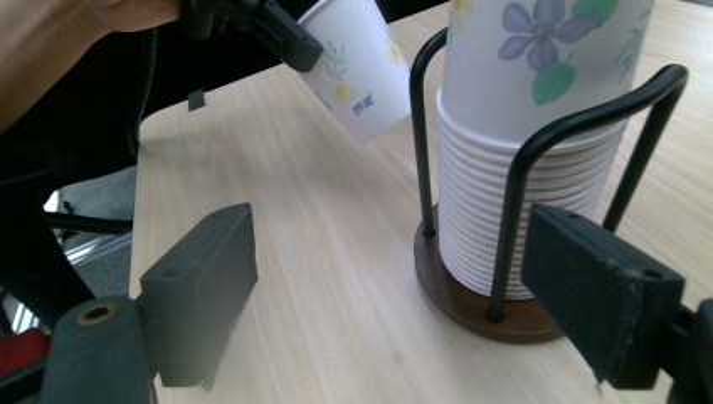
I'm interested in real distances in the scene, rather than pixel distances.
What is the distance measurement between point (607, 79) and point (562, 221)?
0.192 ft

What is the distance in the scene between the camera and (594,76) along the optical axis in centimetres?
10.9

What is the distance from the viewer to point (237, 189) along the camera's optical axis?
32.0 cm

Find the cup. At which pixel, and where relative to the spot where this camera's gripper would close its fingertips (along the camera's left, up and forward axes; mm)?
(357, 64), offset (8, 88, 104)

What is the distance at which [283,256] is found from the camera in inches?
10.12

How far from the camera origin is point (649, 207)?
0.226 m

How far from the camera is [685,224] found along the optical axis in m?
0.214

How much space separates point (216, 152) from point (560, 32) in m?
0.332

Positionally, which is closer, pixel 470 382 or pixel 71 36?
pixel 470 382

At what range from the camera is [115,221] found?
4.040 feet

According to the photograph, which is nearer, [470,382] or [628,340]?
[628,340]

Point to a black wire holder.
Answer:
(513, 202)

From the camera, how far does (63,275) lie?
456 mm

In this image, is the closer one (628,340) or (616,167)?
(628,340)

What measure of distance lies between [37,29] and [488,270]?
0.334m

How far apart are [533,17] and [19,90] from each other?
34.8 centimetres

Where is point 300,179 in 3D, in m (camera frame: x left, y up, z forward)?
(0.047, 0.019, 0.312)

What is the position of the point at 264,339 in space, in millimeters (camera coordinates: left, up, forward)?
(54, -82, 216)

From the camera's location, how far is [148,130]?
42.9cm
